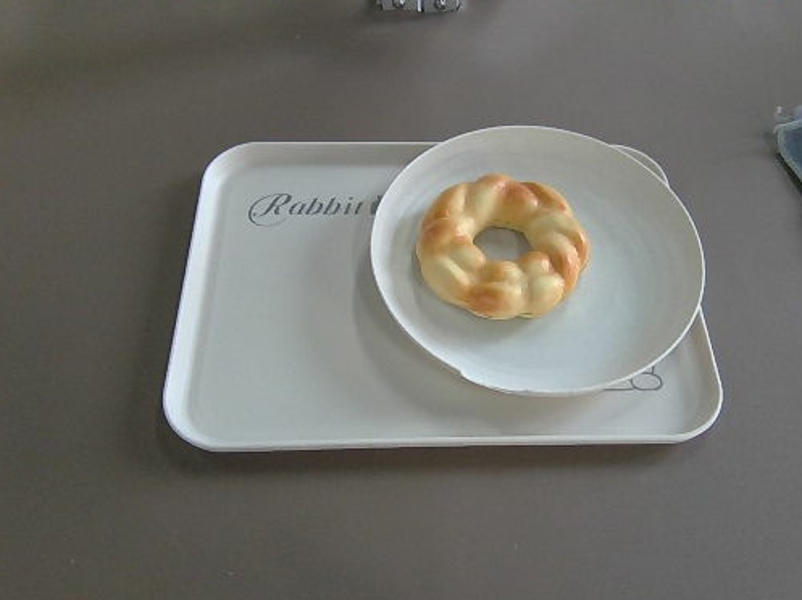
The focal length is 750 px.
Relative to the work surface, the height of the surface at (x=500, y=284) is 0.03 meters.
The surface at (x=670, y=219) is 0.02 meters above the work surface.
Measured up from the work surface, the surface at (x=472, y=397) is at 0.00 meters.
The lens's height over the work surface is 0.38 meters.
